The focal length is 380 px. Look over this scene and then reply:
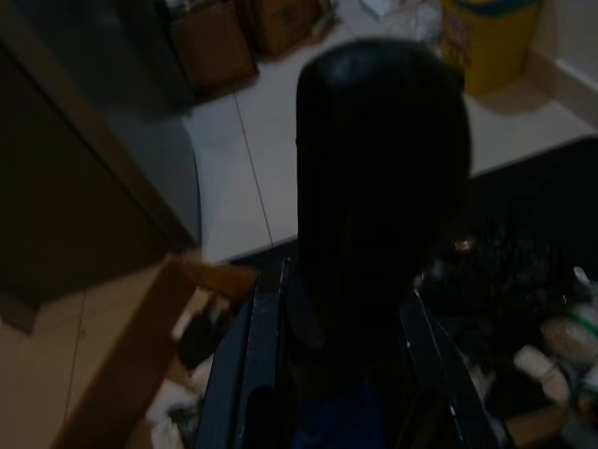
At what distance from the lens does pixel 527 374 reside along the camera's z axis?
0.50 meters

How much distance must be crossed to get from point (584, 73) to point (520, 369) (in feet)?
2.52

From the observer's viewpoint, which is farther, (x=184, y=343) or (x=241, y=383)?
(x=184, y=343)

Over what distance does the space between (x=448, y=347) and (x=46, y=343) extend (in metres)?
0.94

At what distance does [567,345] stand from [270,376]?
571 mm

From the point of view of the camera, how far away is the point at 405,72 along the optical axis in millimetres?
50

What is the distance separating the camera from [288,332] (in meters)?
0.07

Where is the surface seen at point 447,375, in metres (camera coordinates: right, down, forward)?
(0.027, 0.028, 0.068)

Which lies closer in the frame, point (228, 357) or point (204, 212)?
point (228, 357)

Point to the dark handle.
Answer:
(374, 215)

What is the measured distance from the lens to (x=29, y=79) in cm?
55.8

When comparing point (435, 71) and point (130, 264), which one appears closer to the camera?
point (435, 71)

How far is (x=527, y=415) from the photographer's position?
1.565ft

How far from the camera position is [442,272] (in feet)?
1.97

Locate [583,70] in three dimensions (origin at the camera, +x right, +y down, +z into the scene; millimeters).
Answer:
(665, -365, 872)

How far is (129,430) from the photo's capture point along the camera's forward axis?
576 mm

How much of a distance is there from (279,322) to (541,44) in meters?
1.18

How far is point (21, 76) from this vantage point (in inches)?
21.72
